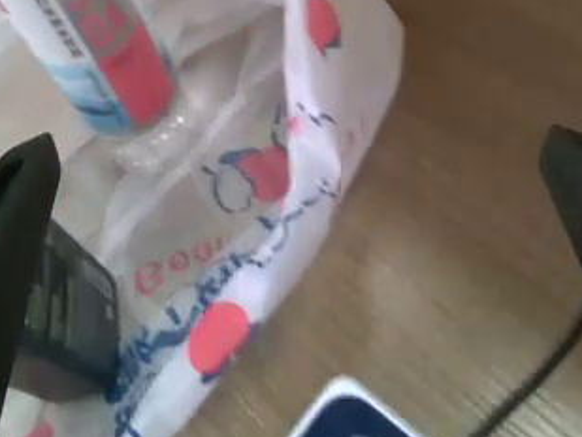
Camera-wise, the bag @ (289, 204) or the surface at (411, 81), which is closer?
The bag @ (289, 204) is closer.
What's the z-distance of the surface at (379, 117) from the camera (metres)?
0.289 m from the camera.
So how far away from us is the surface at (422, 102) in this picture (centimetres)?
The depth is 35.4 cm.
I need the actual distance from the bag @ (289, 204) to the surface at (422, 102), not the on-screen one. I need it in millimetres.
They're about 160 mm apart.
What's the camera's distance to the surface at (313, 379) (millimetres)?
The depth is 285 mm.
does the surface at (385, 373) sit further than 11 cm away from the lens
Yes
